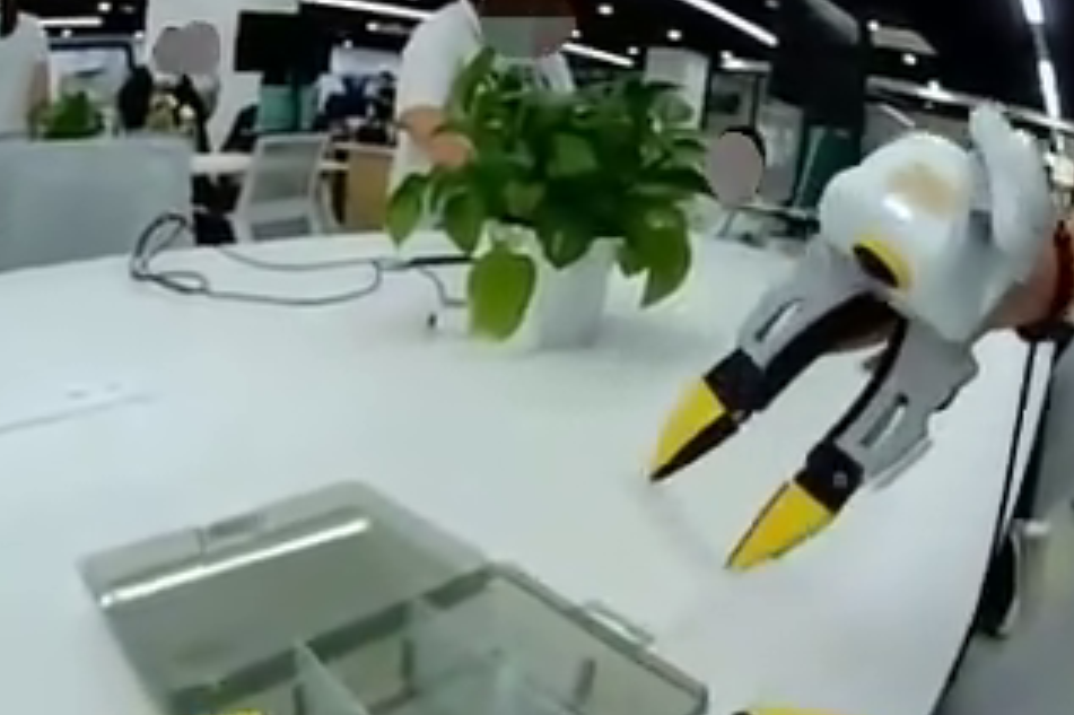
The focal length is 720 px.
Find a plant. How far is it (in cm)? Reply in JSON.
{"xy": [584, 171], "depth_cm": 66.5}
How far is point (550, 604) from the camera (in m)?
0.293
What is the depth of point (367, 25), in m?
5.412
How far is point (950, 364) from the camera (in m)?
0.237
